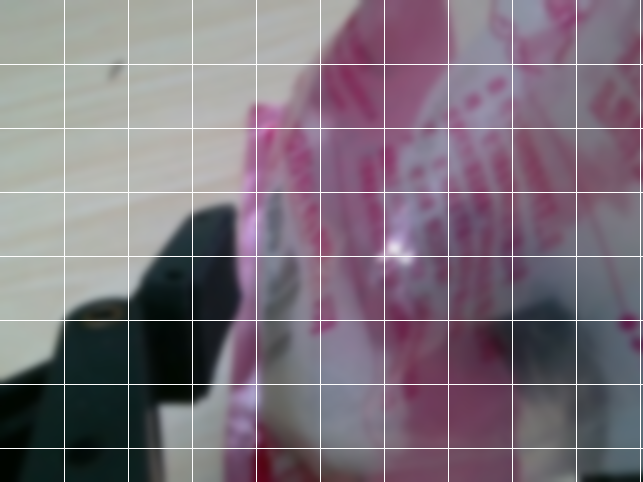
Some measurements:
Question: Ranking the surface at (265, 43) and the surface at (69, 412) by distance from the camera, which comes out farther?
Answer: The surface at (265, 43), I'd say.

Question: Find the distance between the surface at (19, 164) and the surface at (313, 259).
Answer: Roughly 16.3 centimeters in a straight line.

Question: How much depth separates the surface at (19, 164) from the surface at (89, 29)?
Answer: The gap is 5.4 centimeters.

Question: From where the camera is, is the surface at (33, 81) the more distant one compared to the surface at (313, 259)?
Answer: Yes

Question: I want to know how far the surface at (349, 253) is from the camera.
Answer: That's 9.1 centimeters.

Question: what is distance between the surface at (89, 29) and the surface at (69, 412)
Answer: About 25.5 centimeters.

